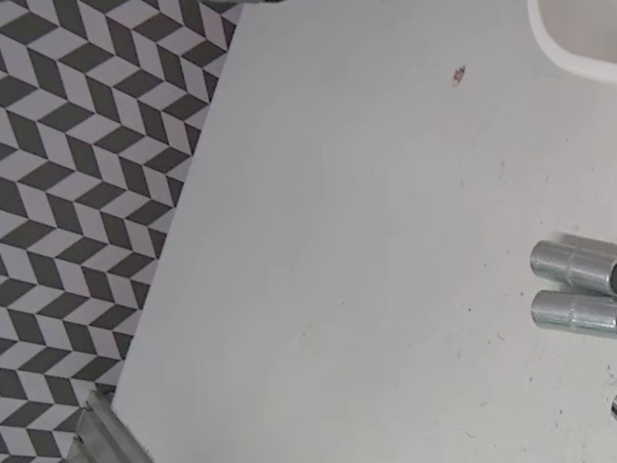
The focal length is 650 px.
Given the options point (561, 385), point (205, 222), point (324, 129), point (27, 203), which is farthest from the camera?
point (27, 203)

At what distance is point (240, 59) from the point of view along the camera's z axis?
614 millimetres

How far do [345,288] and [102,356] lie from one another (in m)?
0.363

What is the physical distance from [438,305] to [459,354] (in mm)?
30

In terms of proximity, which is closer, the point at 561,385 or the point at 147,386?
the point at 561,385

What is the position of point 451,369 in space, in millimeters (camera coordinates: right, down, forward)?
(70, 63, 312)

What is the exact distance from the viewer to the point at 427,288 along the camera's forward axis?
1.116 ft

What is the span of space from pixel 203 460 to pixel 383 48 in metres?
0.286

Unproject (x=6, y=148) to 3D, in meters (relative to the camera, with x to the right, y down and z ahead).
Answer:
(-0.221, -0.054, 0.634)

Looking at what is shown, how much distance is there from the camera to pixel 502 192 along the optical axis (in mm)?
314

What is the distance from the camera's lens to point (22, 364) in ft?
2.190

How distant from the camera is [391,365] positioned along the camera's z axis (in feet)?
1.139

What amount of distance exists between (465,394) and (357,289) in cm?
10.8

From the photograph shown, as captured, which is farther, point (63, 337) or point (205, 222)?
point (63, 337)

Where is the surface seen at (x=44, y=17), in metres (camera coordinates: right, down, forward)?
(-0.186, -0.147, 0.627)

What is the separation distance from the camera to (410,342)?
34.1 centimetres

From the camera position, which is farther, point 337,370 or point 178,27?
point 178,27

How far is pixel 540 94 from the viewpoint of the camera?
12.20 inches

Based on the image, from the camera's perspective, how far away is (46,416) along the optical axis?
0.683 metres

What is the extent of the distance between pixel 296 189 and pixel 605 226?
0.837 ft

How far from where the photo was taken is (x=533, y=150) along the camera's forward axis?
0.303 m

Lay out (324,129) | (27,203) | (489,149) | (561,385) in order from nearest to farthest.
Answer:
1. (561,385)
2. (489,149)
3. (324,129)
4. (27,203)

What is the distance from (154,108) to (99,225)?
0.109m
